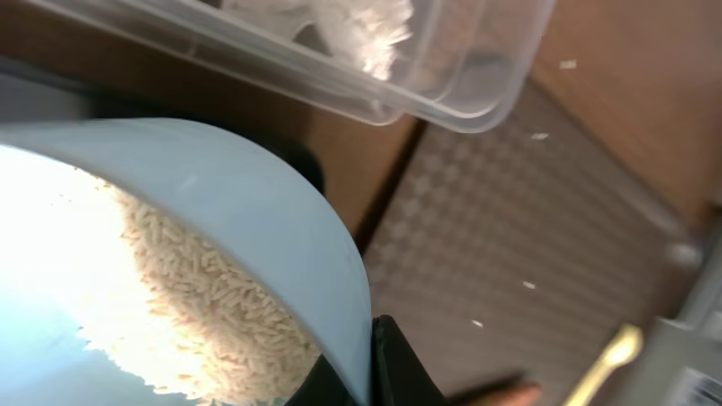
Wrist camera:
Of the spot at (582,282) and the spot at (443,196), the camera is closer to the spot at (443,196).
From the camera's viewpoint, the farther of the spot at (107,29) and the spot at (429,318) is the spot at (429,318).
Of the spot at (459,274) and the spot at (395,158), the camera is closer to the spot at (395,158).
Relative to the camera, the spot at (693,113) sits at a depth of 38.1 cm.
distance from the spot at (107,29) to the spot at (582,282) is roughly 43.4 cm
